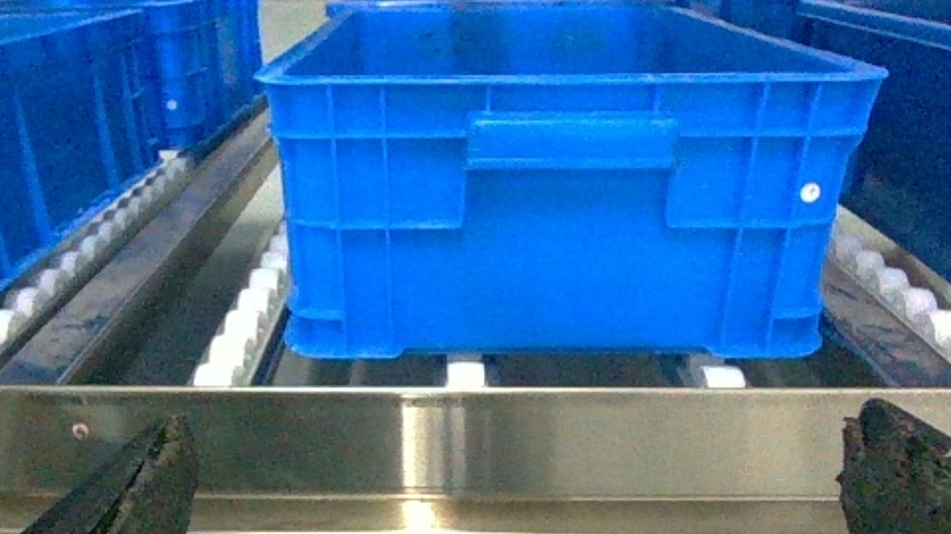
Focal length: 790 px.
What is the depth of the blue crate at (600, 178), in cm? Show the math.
True size ≈ 29.7 cm
Edge pixels: (283, 178), (841, 178)
Size in pixels = 841 - 283 = 558 px
Distance from the camera = focal length × true size / size in pixels = 790 × 29.7 / 558 = 42.0 cm
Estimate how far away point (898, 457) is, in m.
0.089
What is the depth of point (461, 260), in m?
0.435
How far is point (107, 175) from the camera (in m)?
0.751
